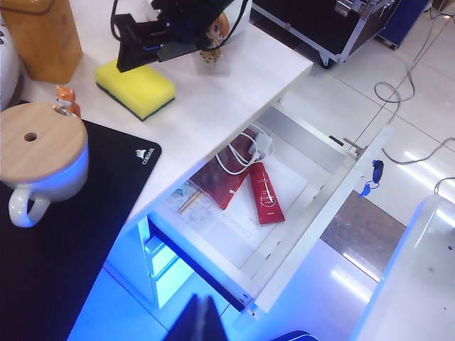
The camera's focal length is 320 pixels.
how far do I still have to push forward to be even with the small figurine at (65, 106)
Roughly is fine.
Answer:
285 millimetres
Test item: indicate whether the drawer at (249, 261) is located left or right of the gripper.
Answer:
right
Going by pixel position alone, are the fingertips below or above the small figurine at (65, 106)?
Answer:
below
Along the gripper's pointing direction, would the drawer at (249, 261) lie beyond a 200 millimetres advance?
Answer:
yes
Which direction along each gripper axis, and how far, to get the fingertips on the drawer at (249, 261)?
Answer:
right 31 millimetres, down 305 millimetres, forward 327 millimetres
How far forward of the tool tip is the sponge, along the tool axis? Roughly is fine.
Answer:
404 millimetres
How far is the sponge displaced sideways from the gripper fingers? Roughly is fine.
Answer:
left 131 millimetres
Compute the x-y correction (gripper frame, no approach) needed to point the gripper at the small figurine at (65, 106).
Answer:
left 181 millimetres, down 32 millimetres
